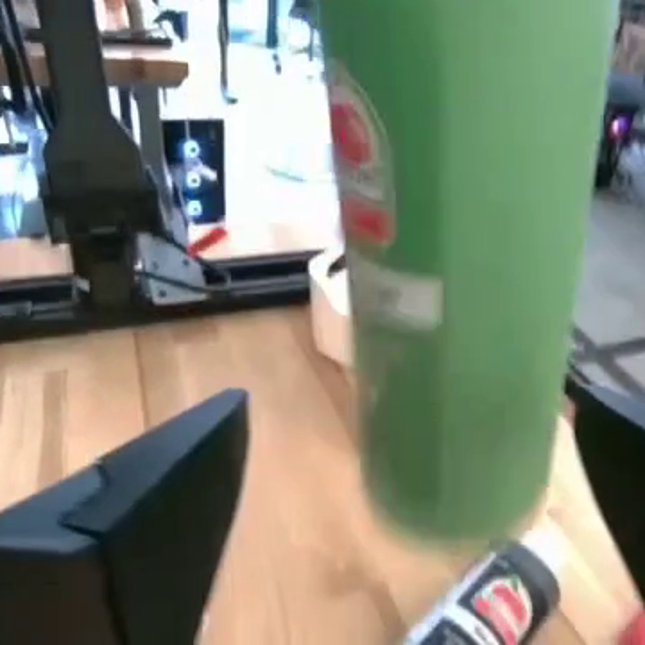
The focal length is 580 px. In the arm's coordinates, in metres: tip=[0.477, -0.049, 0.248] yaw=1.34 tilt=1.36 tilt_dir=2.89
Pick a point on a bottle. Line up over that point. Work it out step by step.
Bottle: at (464, 251)
Spot straight below the gripper: (427, 416)
Error right in the picture: about 0.001 m
Error up in the picture: about -0.004 m
Picture right, in the arm's axes = (cos(yaw), sin(yaw)) = (cos(1.34), sin(1.34)) = (0.229, 0.973)
Picture up, in the arm's axes = (-sin(yaw), cos(yaw)) = (-0.973, 0.229)
Move = error right * picture right + error up * picture up = 0.001 * (0.229, 0.973) + (-0.004) * (-0.973, 0.229) = (0.004, 0.000) m
Goal = tip + move = (0.477, -0.049) + (0.004, 0.000) = (0.481, -0.049) m
Distance to move = sqrt(0.004^2 + 0.000^2) = 0.004 m
Lined up before the move (within 0.02 m)? 0.004 < 0.02, so yes
